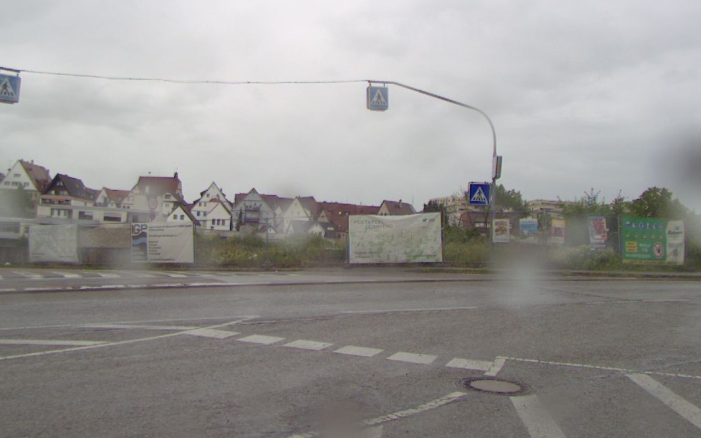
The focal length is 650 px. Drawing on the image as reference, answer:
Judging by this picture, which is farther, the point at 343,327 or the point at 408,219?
the point at 408,219

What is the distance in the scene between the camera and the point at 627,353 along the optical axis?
8.06 meters

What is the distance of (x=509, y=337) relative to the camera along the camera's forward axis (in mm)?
8761

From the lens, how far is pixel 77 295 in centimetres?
1097

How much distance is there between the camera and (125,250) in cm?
2933

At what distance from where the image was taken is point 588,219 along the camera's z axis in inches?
991

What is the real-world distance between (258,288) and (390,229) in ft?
38.5

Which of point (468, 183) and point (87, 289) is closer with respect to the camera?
point (87, 289)

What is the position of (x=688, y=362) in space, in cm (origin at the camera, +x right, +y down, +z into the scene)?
(371, 153, 769)

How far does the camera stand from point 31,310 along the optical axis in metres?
9.51

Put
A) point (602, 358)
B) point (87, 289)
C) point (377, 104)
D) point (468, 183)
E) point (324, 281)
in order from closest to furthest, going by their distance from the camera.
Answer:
point (602, 358) → point (87, 289) → point (324, 281) → point (377, 104) → point (468, 183)

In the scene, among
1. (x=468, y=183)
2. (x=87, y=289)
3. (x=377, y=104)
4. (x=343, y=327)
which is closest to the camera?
(x=343, y=327)

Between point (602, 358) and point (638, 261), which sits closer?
point (602, 358)

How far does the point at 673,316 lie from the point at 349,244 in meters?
14.3

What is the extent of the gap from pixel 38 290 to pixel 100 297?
1.76 meters

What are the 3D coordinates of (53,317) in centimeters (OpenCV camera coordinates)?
(-421, 134, 875)

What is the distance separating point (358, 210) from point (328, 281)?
10085mm

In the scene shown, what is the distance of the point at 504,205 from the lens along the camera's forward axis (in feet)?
81.4

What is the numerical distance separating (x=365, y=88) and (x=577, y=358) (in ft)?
54.5

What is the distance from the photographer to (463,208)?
82.3ft

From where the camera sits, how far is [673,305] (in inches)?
510

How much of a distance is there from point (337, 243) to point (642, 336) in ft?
56.6

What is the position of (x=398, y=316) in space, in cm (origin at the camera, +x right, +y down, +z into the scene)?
(71, 146, 1024)
